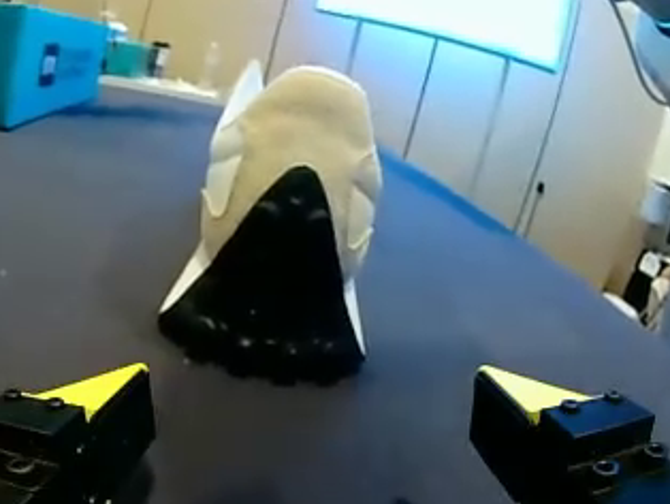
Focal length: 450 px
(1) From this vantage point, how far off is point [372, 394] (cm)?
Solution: ~19.3 centimeters
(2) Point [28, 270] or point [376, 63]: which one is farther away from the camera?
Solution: Point [376, 63]
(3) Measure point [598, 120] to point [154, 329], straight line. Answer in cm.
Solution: ~274.9 centimeters
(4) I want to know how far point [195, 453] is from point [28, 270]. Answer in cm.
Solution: ~13.5 centimeters
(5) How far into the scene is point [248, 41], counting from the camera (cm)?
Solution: ~217.6 centimeters
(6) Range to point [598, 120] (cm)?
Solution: ~225.4 centimeters
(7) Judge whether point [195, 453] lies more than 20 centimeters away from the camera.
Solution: No
